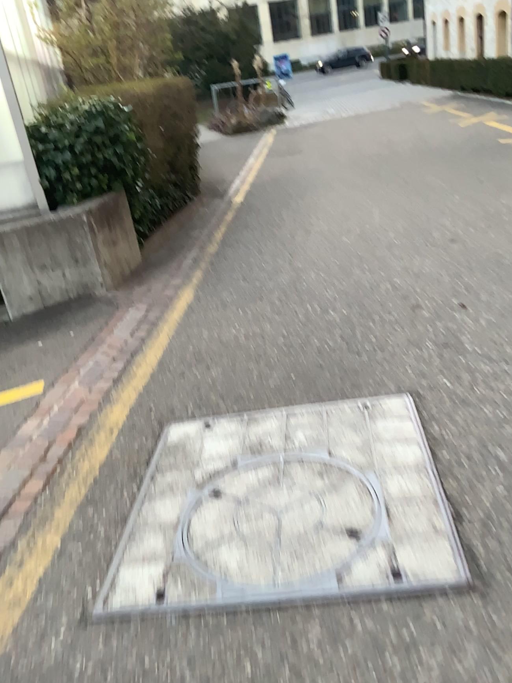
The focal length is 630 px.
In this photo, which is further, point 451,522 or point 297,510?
point 297,510

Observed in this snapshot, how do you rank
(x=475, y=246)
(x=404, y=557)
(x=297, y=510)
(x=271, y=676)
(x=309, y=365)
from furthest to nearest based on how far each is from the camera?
(x=475, y=246), (x=309, y=365), (x=297, y=510), (x=404, y=557), (x=271, y=676)

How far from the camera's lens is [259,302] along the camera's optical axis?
4.21 m

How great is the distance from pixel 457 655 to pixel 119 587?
994mm

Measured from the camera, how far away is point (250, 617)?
5.73ft

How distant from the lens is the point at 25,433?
2974 millimetres

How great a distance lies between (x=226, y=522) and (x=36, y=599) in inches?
24.9

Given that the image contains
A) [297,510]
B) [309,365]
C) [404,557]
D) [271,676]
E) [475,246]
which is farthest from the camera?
[475,246]

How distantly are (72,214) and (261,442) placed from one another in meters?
2.99

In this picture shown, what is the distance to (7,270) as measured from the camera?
4664 mm

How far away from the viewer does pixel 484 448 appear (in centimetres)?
227

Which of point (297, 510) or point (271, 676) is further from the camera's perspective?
point (297, 510)

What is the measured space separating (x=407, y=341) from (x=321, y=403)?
728 mm

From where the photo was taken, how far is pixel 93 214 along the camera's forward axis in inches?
193

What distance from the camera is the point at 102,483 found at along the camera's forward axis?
250cm

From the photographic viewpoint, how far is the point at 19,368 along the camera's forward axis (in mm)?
3825

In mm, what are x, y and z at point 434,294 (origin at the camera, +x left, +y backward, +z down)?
(-1074, -3789, -286)

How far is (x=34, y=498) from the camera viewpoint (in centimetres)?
250

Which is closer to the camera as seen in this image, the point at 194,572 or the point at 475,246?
the point at 194,572

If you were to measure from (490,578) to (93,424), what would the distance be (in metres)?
1.92

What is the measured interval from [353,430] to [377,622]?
37.3 inches

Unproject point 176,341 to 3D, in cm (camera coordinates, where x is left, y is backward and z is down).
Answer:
(49, -386, 0)

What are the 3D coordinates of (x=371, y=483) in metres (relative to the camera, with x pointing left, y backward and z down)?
(-0.40, -2.18, 0.49)
